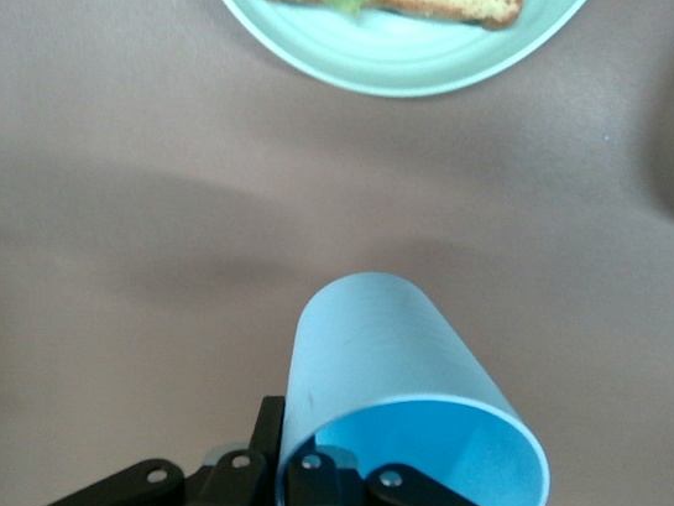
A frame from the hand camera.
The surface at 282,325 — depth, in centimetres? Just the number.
30

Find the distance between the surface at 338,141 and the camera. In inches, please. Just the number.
10

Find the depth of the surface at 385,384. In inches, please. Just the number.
5

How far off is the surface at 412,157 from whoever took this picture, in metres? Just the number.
0.26

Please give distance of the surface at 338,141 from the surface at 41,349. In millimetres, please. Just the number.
226

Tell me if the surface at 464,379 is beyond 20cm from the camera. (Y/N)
N

